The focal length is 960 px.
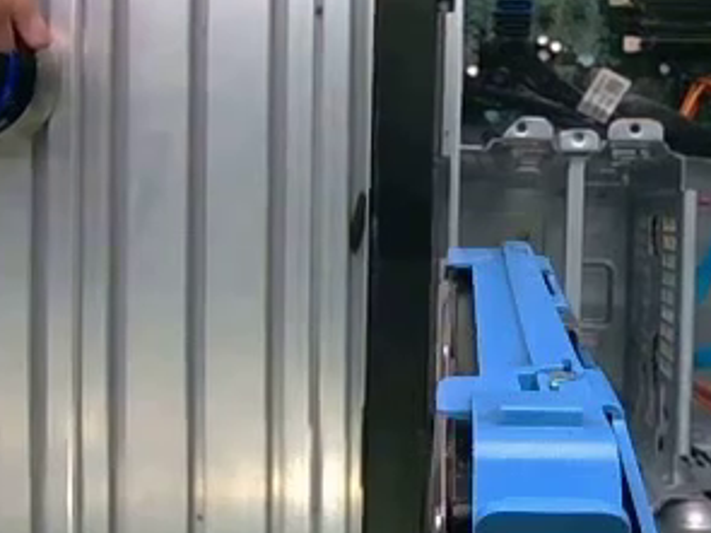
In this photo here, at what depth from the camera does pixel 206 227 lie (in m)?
0.483

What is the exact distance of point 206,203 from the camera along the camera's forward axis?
18.97 inches

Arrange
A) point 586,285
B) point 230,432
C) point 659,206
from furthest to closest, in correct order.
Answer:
point 230,432
point 586,285
point 659,206

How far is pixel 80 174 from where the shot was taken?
0.490m

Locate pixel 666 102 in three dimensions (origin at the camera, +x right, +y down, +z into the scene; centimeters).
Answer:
(14.0, -7.4, 41.8)

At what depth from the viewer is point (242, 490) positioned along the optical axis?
1.597 ft

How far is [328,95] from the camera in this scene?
46.9 centimetres

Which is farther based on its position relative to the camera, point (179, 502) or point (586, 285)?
point (179, 502)

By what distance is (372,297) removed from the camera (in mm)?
291

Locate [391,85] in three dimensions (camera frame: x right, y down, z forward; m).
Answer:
(0.011, -0.055, 0.287)

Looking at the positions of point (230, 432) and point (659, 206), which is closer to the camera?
point (659, 206)

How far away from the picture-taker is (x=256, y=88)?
1.557 ft

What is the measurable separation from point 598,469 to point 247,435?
1.281 feet

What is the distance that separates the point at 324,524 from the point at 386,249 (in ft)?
0.770

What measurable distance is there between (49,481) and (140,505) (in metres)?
0.048

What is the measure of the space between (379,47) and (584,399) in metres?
0.186

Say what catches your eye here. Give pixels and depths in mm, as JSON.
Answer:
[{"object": "disk", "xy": [529, 500], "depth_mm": 104}]

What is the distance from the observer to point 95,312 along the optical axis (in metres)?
0.493
